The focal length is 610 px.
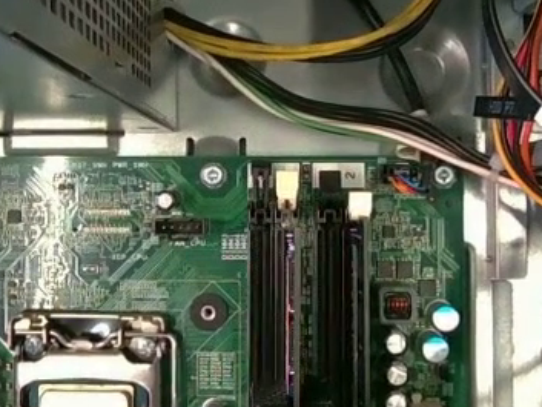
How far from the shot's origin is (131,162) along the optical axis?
0.195 metres

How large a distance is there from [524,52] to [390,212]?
61 millimetres

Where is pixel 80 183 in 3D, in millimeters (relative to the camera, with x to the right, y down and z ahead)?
(-61, -6, 195)

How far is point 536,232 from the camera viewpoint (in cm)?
20.2

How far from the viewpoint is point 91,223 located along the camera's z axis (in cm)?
19.5

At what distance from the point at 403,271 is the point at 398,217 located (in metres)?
0.017

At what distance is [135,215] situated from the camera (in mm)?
195

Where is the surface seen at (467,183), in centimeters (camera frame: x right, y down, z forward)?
(6.3, -0.7, 19.8)

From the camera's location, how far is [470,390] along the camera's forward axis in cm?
19.6

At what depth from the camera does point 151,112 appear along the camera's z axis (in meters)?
0.166

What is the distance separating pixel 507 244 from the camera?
19.9 cm

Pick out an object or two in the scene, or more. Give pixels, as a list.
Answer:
- ram [290,298]

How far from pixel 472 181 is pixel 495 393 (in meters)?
0.069

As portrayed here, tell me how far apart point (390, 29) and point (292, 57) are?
2.8cm

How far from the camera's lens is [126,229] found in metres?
0.195
